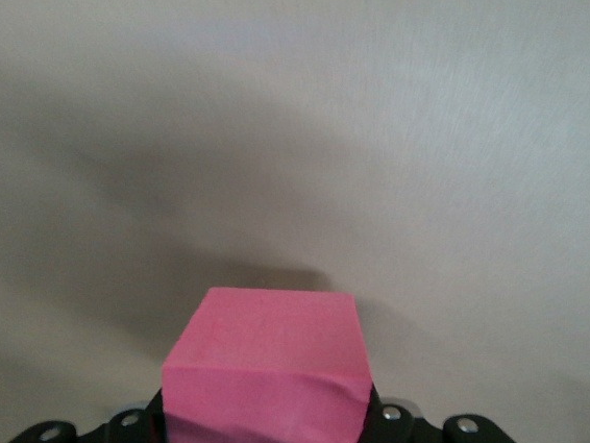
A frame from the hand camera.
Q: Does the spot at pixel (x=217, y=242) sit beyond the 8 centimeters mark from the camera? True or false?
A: true
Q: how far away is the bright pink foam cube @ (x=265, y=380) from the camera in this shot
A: 10.8 centimeters
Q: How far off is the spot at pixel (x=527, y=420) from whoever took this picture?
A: 20.1 centimeters
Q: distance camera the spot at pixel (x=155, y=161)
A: 18.6 centimeters
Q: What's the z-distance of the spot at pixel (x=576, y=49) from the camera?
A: 16.0 centimeters
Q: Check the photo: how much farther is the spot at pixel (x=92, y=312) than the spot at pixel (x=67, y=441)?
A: 10.6 centimeters
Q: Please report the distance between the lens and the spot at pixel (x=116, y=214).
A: 19.4 centimeters
